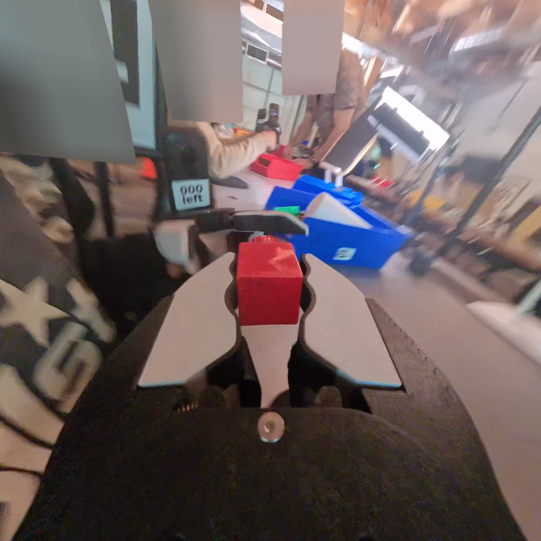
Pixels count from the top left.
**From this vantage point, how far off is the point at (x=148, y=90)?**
43.9 centimetres.

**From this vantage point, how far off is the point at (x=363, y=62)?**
450.4 centimetres.

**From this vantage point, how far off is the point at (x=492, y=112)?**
417.0 centimetres.

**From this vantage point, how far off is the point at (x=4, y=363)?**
15.0 centimetres.

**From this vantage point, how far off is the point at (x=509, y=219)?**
224.9 centimetres.

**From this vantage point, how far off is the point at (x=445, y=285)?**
60.1 centimetres.

